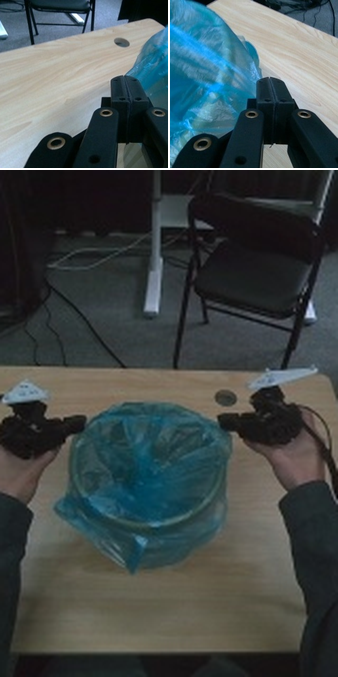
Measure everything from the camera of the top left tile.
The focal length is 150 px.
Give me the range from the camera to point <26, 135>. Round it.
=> Its depth is about 25 centimeters.
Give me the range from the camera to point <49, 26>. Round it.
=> Its depth is about 157 centimeters.
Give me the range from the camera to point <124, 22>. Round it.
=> Its depth is about 181 centimeters.
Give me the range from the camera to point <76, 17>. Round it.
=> Its depth is about 164 centimeters.
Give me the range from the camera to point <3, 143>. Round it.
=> Its depth is about 25 centimeters.
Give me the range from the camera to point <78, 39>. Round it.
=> Its depth is about 44 centimeters.
